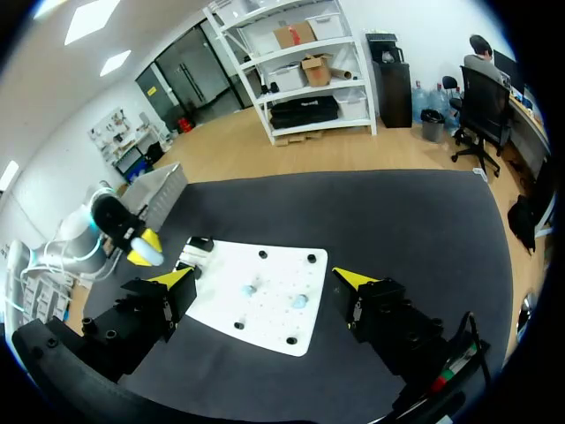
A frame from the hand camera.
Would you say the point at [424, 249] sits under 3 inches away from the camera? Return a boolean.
False
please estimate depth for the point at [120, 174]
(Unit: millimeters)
2724 millimeters
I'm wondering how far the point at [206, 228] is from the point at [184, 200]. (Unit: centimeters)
18.2 centimeters
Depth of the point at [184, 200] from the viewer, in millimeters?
533 millimeters
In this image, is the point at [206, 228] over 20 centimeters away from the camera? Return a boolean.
True
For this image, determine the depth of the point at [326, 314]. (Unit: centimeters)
20.9 centimeters
